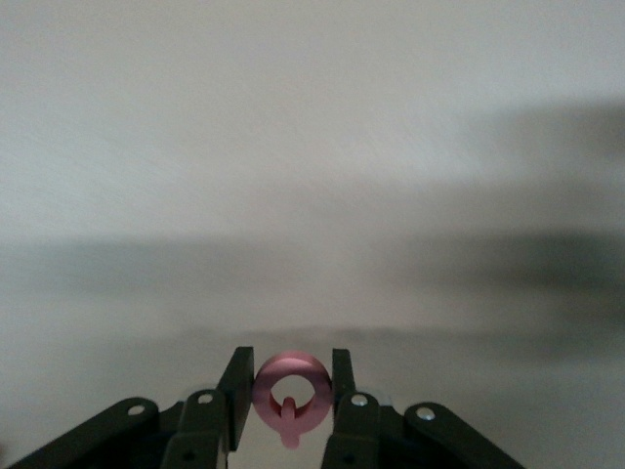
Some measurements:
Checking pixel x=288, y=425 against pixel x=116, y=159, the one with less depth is pixel x=288, y=425.
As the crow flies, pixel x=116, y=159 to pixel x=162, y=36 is 7 cm.
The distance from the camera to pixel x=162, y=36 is 20 cm.
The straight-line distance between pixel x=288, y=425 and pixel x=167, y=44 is 19 cm.
